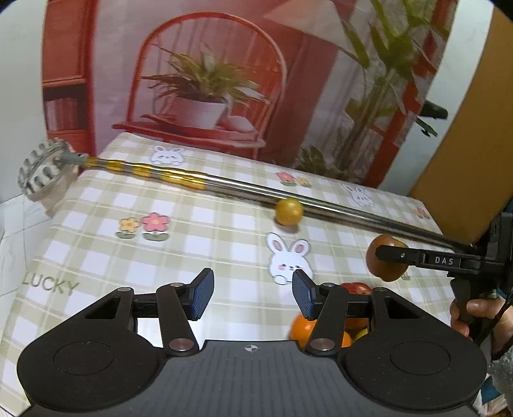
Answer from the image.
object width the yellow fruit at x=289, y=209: 0.044 m
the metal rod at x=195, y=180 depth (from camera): 0.390 m
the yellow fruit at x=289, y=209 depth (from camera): 0.370 m
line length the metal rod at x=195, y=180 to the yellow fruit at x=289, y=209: 0.162 m
